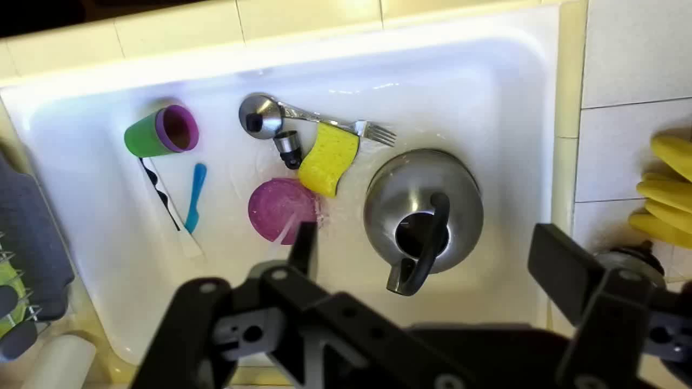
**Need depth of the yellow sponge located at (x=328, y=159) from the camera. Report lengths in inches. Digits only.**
25.8

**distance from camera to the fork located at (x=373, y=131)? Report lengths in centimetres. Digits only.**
63.5

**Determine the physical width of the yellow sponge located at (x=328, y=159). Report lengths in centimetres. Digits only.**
7.1

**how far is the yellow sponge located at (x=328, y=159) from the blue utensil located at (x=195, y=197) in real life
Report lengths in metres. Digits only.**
0.275

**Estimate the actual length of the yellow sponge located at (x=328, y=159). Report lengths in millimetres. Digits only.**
119

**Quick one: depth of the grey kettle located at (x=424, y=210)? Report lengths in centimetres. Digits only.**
55.0

